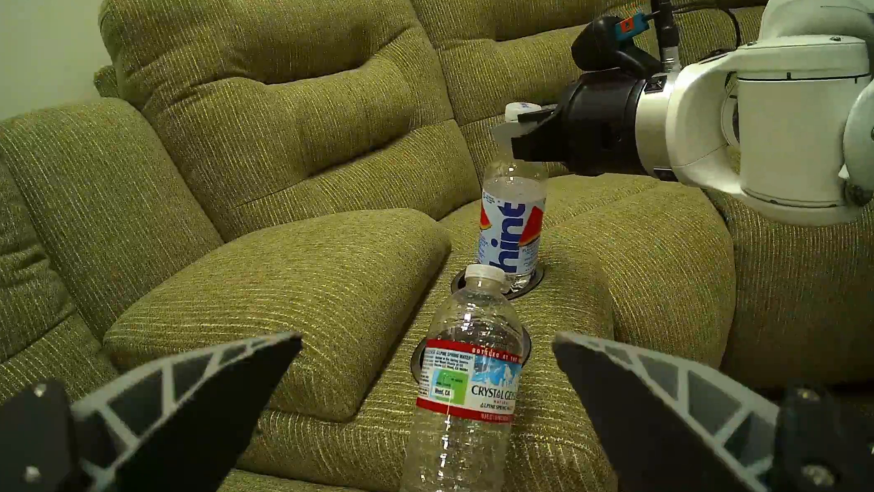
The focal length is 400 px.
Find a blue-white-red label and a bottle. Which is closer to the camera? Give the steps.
Blue-white-red label: at (512, 227), depth ≈ 37.7 cm
Bottle: at (471, 364), depth ≈ 22.6 cm
Depths: 22.6 < 37.7
Closer to the camera: bottle
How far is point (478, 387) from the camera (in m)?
0.223
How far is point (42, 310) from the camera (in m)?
0.370
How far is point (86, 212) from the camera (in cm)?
51.8
